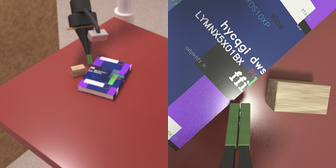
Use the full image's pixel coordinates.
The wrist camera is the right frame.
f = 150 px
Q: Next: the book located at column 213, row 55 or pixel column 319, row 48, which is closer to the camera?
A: The book located at column 213, row 55 is nearer the lens.
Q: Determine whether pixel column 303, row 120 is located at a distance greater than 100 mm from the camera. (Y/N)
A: Y.
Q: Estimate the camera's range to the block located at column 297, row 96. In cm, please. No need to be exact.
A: Depth: 12 cm.
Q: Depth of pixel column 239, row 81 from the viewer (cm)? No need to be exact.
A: Looks like 12 cm.
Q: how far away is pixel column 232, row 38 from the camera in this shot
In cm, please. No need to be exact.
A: 11 cm, roughly.
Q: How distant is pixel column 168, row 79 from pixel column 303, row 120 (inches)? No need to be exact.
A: It's about 5 in.
